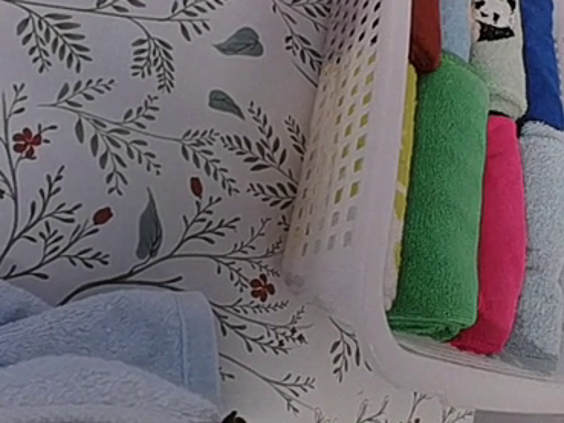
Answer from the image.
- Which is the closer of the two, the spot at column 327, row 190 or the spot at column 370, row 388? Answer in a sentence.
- The spot at column 327, row 190 sits closer.
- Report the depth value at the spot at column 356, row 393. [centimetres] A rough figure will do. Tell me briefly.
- Roughly 30 centimeters from the viewpoint.
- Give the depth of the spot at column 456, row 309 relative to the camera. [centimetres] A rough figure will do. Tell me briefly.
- Looks like 24 centimeters.
